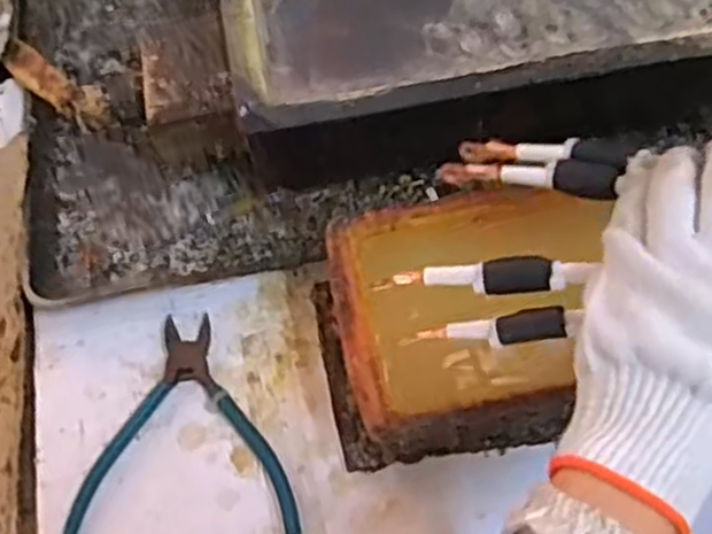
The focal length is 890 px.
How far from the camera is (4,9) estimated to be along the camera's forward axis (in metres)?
0.63

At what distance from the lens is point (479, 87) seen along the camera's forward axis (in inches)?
20.86

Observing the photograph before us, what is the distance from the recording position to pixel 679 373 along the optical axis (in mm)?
338

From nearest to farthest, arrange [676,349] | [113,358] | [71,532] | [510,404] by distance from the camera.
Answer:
[676,349]
[510,404]
[71,532]
[113,358]

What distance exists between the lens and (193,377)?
0.54 meters

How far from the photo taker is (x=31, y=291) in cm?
56.7

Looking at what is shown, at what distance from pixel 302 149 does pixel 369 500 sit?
0.21 meters

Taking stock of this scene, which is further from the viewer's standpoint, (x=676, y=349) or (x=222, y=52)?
(x=222, y=52)

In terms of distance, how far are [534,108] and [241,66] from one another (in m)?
0.18

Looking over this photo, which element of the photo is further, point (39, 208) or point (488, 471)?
point (39, 208)

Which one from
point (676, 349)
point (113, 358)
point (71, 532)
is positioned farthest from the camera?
point (113, 358)

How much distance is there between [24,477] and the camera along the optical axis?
529 millimetres

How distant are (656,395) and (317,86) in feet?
0.95

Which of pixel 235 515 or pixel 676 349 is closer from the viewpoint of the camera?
pixel 676 349

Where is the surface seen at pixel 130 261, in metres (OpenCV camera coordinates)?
(-0.146, -0.004, 0.581)

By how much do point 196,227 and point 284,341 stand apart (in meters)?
0.10

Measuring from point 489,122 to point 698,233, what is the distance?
0.22 m

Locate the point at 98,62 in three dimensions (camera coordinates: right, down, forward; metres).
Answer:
(-0.194, -0.154, 0.666)

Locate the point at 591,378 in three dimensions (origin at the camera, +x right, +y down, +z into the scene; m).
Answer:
(0.095, 0.045, 0.360)

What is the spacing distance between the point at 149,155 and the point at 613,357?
0.38 m

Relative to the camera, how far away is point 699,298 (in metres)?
0.34

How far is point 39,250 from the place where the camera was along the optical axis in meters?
0.58

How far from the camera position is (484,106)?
0.55 metres
